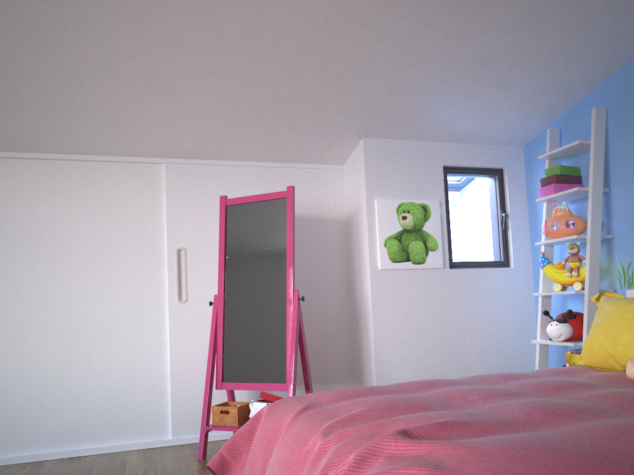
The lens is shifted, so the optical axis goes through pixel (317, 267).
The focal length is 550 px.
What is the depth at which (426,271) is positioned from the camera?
3510mm

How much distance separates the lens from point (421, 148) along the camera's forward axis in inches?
141

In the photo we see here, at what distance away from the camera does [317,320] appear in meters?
3.64

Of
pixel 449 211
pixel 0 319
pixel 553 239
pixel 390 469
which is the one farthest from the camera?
pixel 449 211

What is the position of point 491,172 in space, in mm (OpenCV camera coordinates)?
(1198, -652, 3769)

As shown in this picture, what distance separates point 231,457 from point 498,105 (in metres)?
2.50

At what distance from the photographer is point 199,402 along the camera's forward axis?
3.37 metres

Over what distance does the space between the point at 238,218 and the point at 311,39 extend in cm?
112

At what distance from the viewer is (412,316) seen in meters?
3.45

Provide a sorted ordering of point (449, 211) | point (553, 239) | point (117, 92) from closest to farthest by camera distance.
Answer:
1. point (117, 92)
2. point (553, 239)
3. point (449, 211)

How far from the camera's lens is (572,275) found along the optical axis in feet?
10.1

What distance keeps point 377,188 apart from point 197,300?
4.38ft

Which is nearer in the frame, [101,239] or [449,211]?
[101,239]

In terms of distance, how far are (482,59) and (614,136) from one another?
3.05 feet

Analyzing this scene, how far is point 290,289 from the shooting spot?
3.01 metres

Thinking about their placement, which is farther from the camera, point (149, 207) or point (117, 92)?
point (149, 207)

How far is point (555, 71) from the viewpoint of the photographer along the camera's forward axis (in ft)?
9.85

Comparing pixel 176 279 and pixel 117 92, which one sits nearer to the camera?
pixel 117 92

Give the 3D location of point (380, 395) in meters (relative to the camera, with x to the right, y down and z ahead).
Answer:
(0.23, 0.47, 2.00)

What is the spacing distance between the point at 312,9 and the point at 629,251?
6.95 feet

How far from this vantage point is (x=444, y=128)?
3.45m

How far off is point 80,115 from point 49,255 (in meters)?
0.85

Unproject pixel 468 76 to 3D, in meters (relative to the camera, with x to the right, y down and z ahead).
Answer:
(0.82, -1.03, 2.96)
